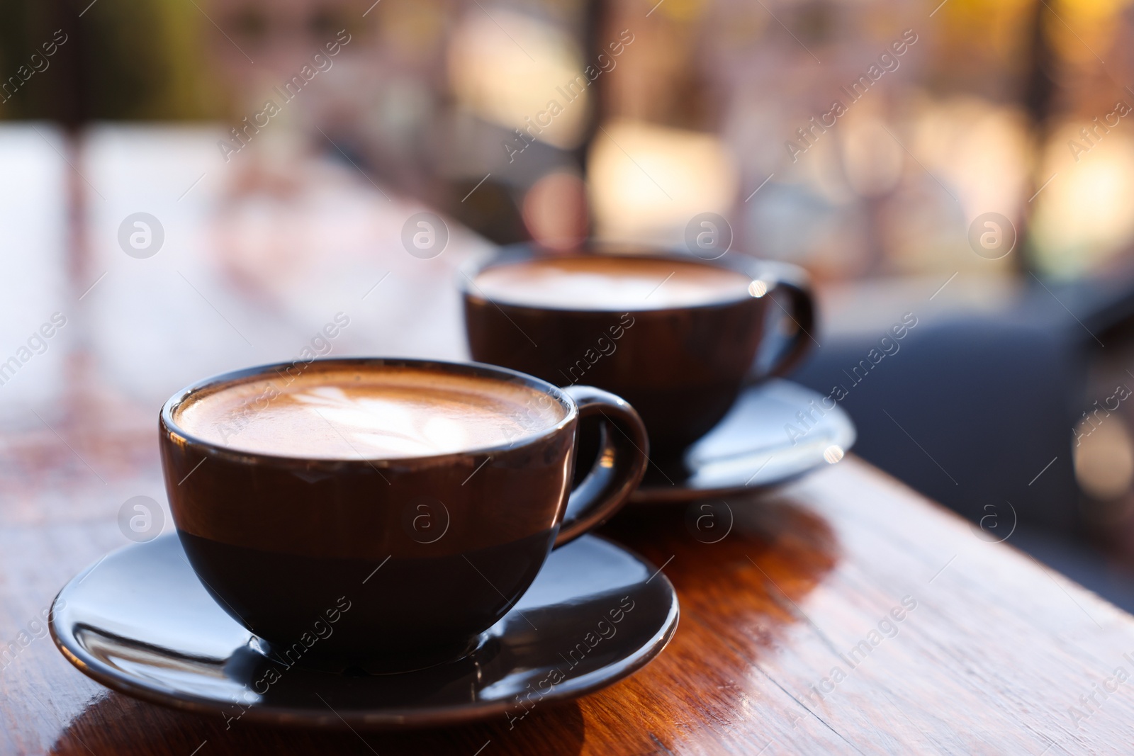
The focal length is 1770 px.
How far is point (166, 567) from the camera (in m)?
0.473
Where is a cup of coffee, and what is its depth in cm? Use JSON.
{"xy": [383, 498], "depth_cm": 40.7}
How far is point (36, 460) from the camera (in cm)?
59.2
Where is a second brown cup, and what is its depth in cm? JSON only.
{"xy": [636, 326], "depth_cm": 53.9}
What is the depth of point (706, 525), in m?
0.562
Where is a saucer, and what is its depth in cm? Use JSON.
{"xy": [237, 676], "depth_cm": 42.3}
